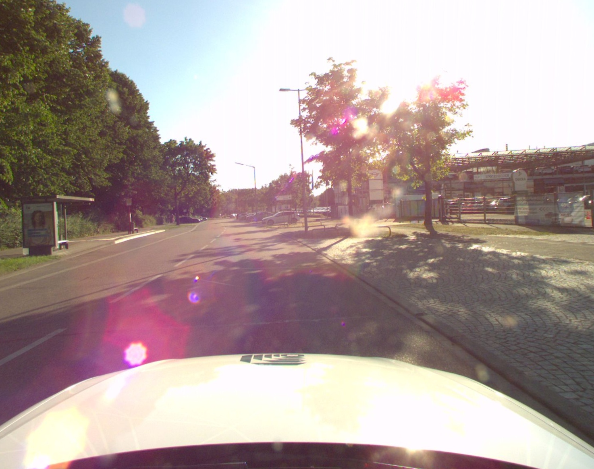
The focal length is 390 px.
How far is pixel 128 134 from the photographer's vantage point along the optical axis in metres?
38.0

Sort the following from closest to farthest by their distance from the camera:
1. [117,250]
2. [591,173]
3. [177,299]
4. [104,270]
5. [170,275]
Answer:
[177,299], [170,275], [104,270], [117,250], [591,173]

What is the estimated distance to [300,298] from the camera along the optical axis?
6.84m

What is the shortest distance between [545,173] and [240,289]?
2660 inches

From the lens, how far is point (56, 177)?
20.4 meters

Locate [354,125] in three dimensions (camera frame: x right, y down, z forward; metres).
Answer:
(2.62, -5.11, 18.44)

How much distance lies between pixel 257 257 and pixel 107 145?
2248 centimetres

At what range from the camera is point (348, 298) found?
681 cm

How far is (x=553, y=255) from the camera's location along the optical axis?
10.1 m

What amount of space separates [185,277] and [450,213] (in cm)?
2436

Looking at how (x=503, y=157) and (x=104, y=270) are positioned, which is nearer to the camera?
(x=104, y=270)

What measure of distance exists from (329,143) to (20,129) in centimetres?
1336

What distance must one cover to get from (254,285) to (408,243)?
344 inches

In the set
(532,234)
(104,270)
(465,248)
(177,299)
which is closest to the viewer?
(177,299)

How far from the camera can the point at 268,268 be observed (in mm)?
10250

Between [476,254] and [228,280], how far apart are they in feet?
22.2

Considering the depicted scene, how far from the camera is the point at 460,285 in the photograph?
7253 mm

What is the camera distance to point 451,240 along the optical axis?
1540 cm

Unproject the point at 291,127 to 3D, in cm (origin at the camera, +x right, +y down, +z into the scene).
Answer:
(-33, -565, 2063)

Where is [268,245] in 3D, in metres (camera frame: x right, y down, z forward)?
(-1.37, 0.48, 17.57)

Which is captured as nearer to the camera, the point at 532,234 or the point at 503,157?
the point at 532,234

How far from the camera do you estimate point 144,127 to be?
40.1 meters
